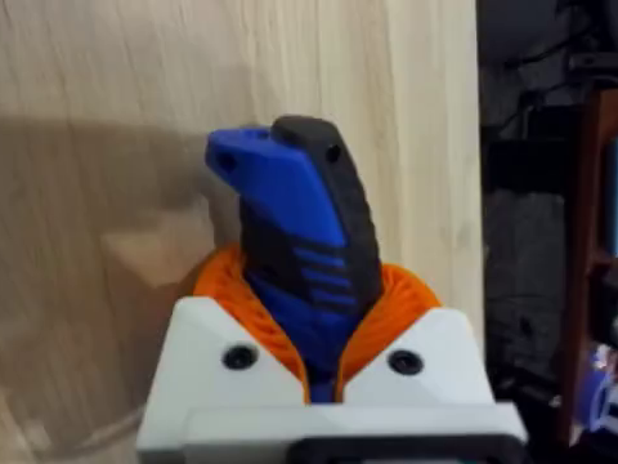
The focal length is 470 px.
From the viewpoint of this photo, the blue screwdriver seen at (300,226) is 155 millimetres away.
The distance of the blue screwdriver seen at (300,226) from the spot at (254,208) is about 18 millimetres.
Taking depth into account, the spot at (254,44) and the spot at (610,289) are 867 millimetres apart.
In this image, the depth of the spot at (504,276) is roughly 2111 millimetres.
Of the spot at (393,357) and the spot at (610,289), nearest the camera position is the spot at (393,357).
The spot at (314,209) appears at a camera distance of 152 millimetres.
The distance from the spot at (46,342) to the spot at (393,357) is 108 millimetres.
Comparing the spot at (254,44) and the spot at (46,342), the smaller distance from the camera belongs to the spot at (46,342).
